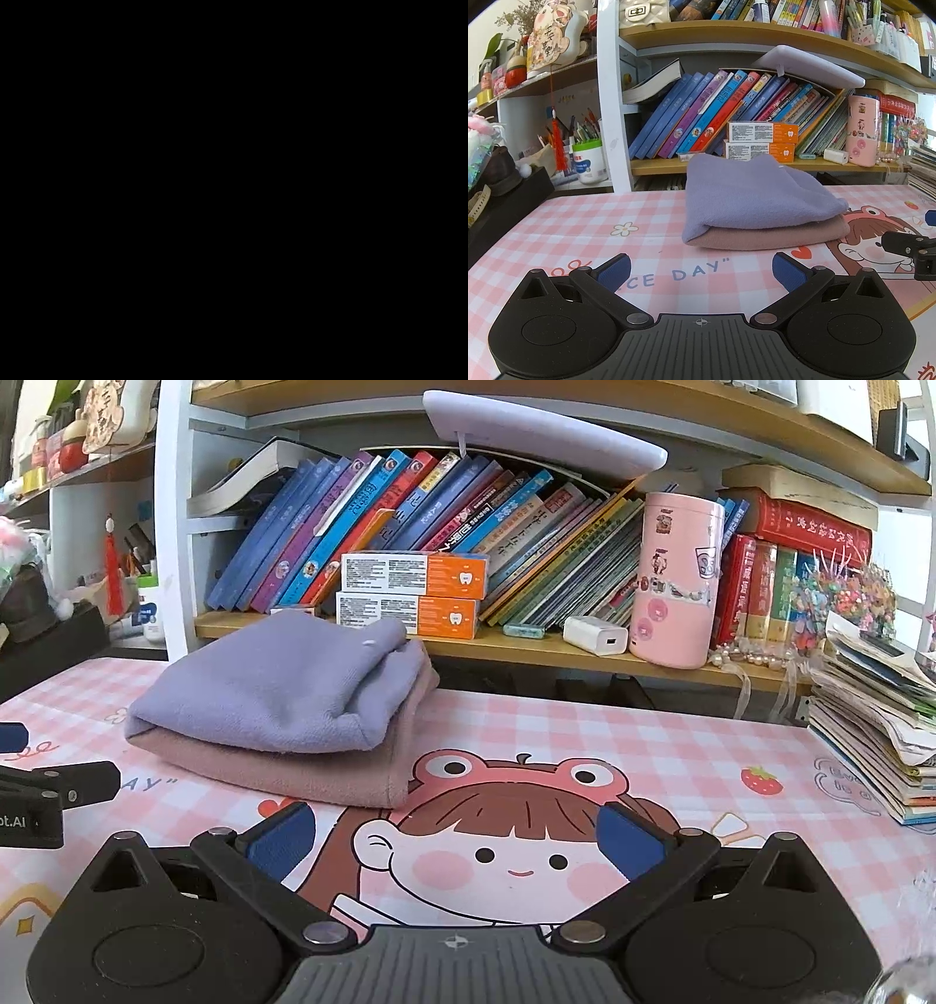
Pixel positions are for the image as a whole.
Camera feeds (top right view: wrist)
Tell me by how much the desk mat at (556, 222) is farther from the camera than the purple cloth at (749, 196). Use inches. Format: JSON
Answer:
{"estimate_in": 3.4}
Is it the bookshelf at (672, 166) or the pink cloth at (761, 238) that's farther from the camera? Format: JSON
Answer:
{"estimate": "bookshelf"}
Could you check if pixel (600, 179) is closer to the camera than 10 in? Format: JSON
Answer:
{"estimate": false}
